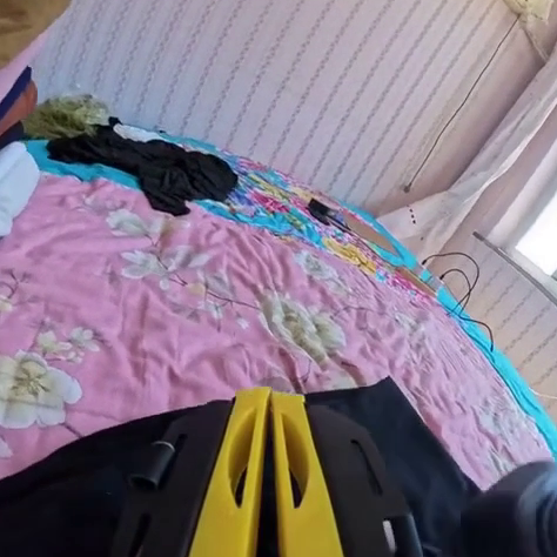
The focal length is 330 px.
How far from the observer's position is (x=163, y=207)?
77.8 cm

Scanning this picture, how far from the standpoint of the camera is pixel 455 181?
2.35 m

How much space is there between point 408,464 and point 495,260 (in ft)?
6.70

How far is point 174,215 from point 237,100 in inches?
58.27

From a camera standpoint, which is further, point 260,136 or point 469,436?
point 260,136

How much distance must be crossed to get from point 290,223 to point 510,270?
155.4cm

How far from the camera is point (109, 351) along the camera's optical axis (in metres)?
0.35

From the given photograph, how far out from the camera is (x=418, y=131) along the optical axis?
2.14 meters

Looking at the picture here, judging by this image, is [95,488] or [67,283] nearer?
[95,488]

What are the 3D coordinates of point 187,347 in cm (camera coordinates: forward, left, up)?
(42.4, 12.1, -8.7)

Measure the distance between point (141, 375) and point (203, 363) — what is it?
9.1 centimetres

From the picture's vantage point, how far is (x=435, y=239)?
2246mm

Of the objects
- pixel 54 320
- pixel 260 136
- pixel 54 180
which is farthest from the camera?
pixel 260 136

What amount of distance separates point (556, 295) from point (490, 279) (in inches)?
17.38

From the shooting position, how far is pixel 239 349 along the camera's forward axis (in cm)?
47.0

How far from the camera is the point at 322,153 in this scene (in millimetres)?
2162

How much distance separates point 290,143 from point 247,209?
118.0 cm

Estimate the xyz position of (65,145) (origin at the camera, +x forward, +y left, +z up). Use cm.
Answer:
(90.6, 64.3, 46.5)

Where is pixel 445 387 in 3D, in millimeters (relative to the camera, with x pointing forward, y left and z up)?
(676, -390, -228)

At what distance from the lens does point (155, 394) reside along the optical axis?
1.079 ft

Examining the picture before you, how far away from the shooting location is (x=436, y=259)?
228.7 centimetres

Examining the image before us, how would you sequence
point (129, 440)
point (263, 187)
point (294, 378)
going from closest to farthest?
point (129, 440), point (294, 378), point (263, 187)
